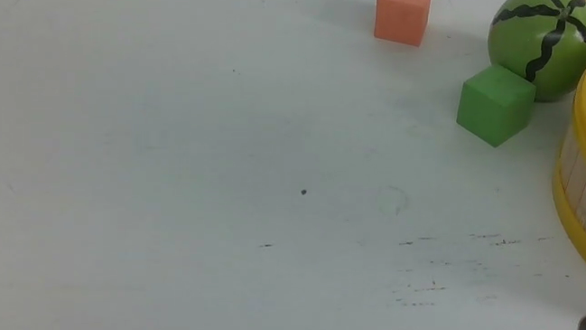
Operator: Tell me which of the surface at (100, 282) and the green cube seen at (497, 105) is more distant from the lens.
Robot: the green cube seen at (497, 105)
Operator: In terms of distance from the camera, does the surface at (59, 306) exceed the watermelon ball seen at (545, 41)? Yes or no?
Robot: no
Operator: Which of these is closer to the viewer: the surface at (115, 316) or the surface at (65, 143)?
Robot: the surface at (115, 316)
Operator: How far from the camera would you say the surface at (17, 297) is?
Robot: 42.2cm
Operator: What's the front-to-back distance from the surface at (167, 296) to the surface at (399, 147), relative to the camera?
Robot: 9.3cm
